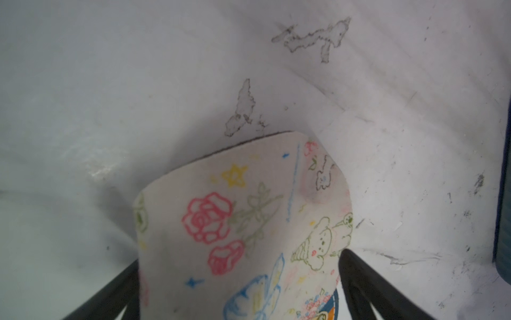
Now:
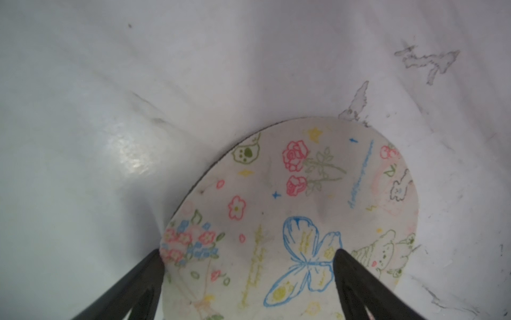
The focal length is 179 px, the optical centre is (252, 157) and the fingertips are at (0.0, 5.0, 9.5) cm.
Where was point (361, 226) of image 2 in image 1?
[296, 229]
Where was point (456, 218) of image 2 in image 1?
[394, 184]
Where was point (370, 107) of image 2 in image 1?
[261, 105]
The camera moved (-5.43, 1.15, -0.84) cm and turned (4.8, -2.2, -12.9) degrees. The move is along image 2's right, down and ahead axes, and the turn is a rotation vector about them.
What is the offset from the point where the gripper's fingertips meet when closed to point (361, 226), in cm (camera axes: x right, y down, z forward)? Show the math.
In image 1: (296, 229)
Lens distortion: small
With the camera's turn undone = (296, 229) rotated by (-4.8, 2.2, 12.9) degrees = (285, 257)
Parallax in x = 285 - 361 = -76 px
Pixels from centre = 285 - 252 = 33 px
Depth = (focal length × move right - pixels from centre × move ahead) / parallax = (179 × (-5.43) - 33 × (-0.84)) / (-76) = (-971.97 - (-27.72)) / (-76) = -944.25 / (-76) = 12.4 cm
Right of the camera ≈ 7.6 cm
Down from the camera ≈ 4.4 cm
From the fingertips = (right, down, depth) - fingertips = (7.6, 4.4, 12.4) - (0.0, 5.0, 9.5) = (7.6, -0.6, 2.9) cm
Between the fingers? no
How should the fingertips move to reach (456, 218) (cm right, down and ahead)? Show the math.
In image 1: (394, 184)
Lens distortion: small
With the camera's turn undone = (394, 184) rotated by (-4.8, 2.2, 12.9) degrees = (397, 234)
Parallax in x = 397 - 456 = -59 px
Pixels from centre = 397 - 252 = 145 px
Depth = (focal length × move right - pixels from centre × move ahead) / parallax = (179 × (-5.43) - 145 × (-0.84)) / (-59) = (-971.97 - (-121.8)) / (-59) = -850.17 / (-59) = 14.4 cm
Right of the camera ≈ 16.5 cm
Down from the camera ≈ 4.6 cm
From the fingertips = (right, down, depth) - fingertips = (16.5, 4.6, 14.4) - (0.0, 5.0, 9.5) = (16.5, -0.4, 4.9) cm
Between the fingers? no
